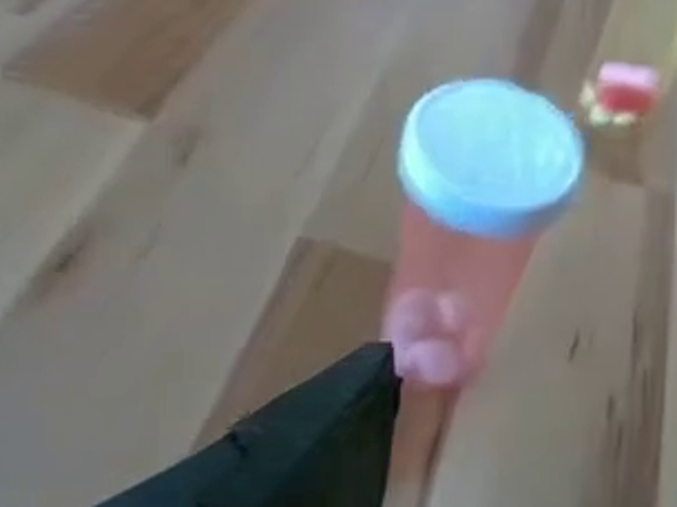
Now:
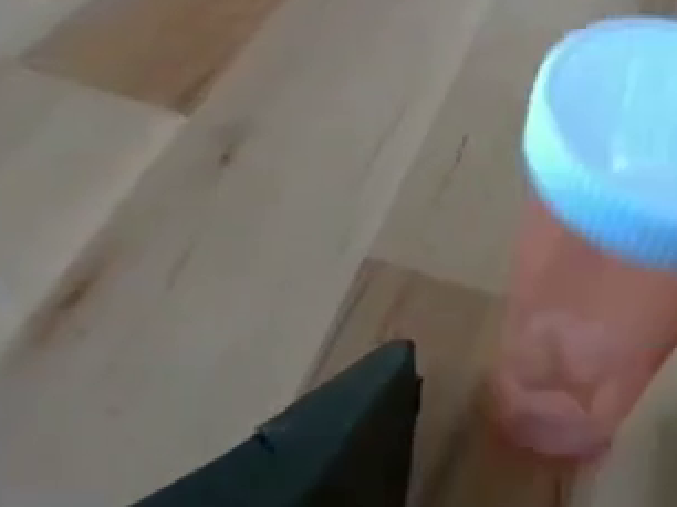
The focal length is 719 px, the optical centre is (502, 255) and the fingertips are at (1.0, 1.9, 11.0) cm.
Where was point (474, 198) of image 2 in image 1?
[382, 190]
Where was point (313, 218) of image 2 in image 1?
[257, 204]
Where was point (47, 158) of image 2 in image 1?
[32, 154]
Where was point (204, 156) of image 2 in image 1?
[166, 154]
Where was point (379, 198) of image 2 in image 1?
[309, 189]
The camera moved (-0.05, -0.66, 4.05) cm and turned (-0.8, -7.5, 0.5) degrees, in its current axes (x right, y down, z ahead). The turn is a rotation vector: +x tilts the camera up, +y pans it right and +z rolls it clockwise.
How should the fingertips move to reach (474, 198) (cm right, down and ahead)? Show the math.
Match in image 1: (382, 190)
Lens distortion: small, but the shift is too small to rely on once the turn is undone
Depth: about 13.6 cm
Right of the camera = (x - centre x) * depth / focal length = (474 - 502) * 13.6 / 719 = -0.5 cm
Down from the camera = (y - centre y) * depth / focal length = (198 - 255) * 13.6 / 719 = -1.1 cm
From the fingertips = (right, down, depth) - fingertips = (-0.5, -1.1, 13.6) - (1.0, 1.9, 11.0) = (-1.5, -3.0, 2.6) cm
Between the fingers? no
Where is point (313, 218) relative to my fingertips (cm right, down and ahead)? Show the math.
Match in image 1: (257, 204)
Lens distortion: small
Without the rotation = (257, 204) rotated by (0.8, 7.5, -0.5) degrees = (357, 198)
Shift in x = 357 - 313 = 44 px
Pixels from centre = 357 - 502 = -145 px
Depth = (focal length * move right - pixels from centre * move ahead) / shift = (719 * (-0.05) - (-145) * 4.05) / 44 = (-35.95 - (-587.25)) / 44 = 551.3 / 44 = 12.5 cm
Right of the camera = (x - centre x) * depth / focal length = (313 - 502) * 12.5 / 719 = -3.3 cm
Down from the camera = (y - centre y) * depth / focal length = (218 - 255) * 12.5 / 719 = -0.6 cm
From the fingertips = (right, down, depth) - fingertips = (-3.3, -0.6, 12.5) - (1.0, 1.9, 11.0) = (-4.3, -2.5, 1.5) cm
Between the fingers? no
